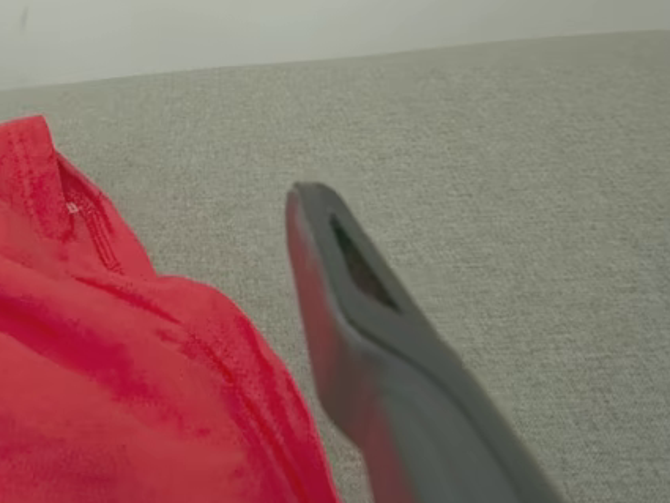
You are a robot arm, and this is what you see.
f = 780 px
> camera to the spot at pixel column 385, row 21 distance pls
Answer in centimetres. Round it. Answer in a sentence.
The spot at pixel column 385, row 21 has a depth from the camera of 62 cm.
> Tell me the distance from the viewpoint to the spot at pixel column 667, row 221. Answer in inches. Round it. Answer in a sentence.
The spot at pixel column 667, row 221 sits 13 in from the camera.
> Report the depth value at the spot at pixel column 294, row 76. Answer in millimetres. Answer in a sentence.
Along the camera's viewing axis, the spot at pixel column 294, row 76 is 454 mm out.
